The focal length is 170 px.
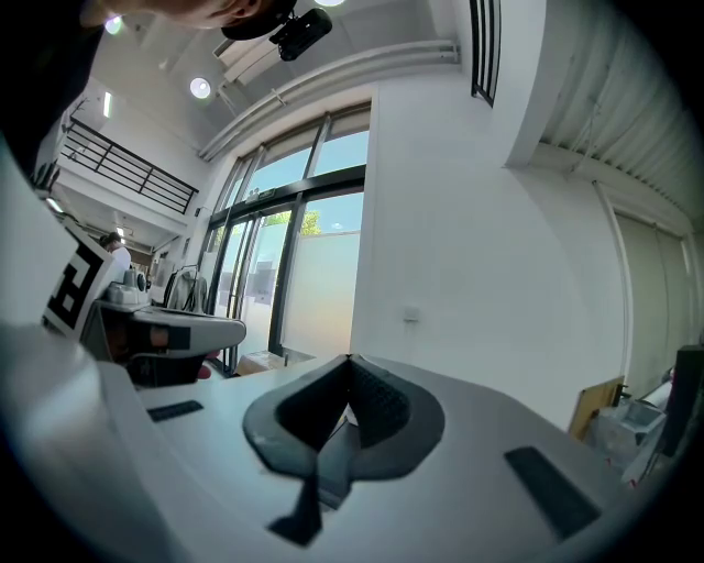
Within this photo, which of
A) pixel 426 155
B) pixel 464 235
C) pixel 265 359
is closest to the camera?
pixel 464 235

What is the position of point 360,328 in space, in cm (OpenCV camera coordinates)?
(5.1, 33.5, 102.3)

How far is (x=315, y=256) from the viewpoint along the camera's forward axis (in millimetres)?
1670

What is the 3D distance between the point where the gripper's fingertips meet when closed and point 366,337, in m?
0.960

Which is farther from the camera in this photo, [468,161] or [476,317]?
[468,161]

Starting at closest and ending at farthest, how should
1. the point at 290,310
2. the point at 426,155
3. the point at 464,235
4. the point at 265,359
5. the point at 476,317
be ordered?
the point at 476,317
the point at 464,235
the point at 426,155
the point at 265,359
the point at 290,310

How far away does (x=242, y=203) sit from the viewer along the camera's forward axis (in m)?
2.394

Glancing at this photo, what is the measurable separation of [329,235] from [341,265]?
37.6cm

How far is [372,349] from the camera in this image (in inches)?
38.43

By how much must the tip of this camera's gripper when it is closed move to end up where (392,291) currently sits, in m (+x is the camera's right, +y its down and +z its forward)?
(0.256, 0.049, 0.907)

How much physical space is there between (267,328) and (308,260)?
35.29 inches

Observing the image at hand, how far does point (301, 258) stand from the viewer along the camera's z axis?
1.732 m

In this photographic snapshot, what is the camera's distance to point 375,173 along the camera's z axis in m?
1.250

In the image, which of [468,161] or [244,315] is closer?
[468,161]

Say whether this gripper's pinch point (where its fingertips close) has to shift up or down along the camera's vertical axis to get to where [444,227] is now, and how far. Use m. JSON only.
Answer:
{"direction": "up", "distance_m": 0.369}

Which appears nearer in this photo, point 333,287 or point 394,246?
point 394,246

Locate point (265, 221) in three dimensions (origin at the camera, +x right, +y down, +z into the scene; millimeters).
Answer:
(-1233, -772, 2144)

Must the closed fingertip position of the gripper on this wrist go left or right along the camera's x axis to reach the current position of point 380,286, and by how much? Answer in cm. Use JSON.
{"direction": "right", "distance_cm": 18.5}

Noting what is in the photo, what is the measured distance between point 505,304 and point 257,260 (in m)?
2.494

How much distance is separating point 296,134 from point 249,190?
141.7 centimetres

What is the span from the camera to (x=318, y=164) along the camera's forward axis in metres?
1.971

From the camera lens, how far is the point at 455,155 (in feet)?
3.379

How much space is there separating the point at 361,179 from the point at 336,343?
162.2 centimetres

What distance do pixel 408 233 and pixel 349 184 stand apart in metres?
1.031

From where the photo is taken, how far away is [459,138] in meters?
1.046

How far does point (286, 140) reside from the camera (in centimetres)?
260.3

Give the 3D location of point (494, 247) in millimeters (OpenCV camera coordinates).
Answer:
(880, -172, 834)
